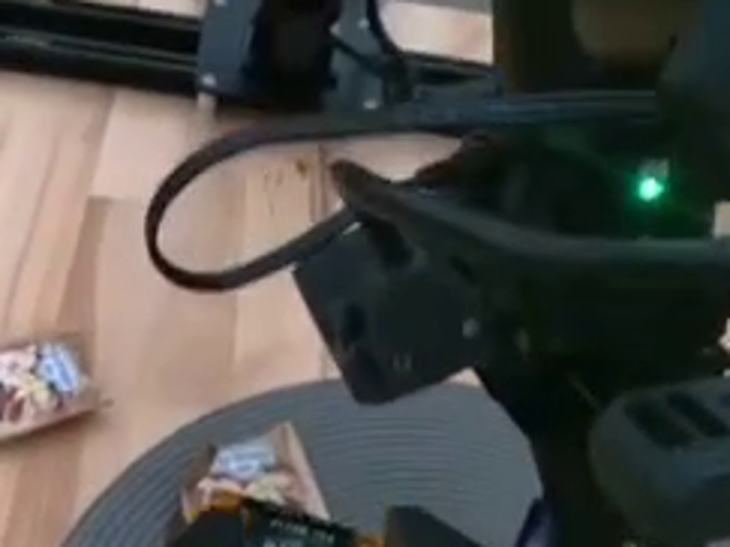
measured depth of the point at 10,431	42 cm
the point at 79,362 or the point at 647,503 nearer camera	the point at 647,503
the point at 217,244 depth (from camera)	56 cm
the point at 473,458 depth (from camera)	48 cm
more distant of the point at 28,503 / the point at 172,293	the point at 172,293
